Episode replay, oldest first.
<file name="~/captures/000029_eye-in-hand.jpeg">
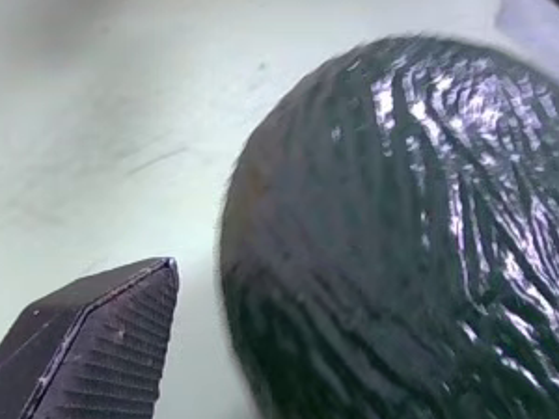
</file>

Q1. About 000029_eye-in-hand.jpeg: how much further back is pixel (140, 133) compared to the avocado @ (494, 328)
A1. 116mm

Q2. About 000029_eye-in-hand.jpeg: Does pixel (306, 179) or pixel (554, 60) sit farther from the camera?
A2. pixel (554, 60)

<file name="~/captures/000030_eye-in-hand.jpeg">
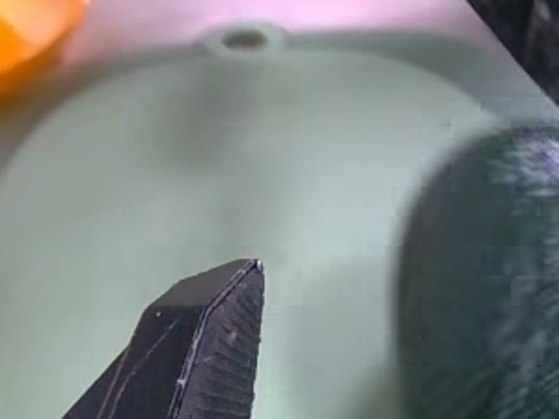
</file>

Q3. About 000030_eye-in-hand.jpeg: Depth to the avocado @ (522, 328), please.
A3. 123mm

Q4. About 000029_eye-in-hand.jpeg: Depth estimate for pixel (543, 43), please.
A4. 191mm

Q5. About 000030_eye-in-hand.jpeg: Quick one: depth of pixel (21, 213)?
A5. 226mm

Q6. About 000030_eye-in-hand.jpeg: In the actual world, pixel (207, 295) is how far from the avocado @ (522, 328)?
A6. 63mm

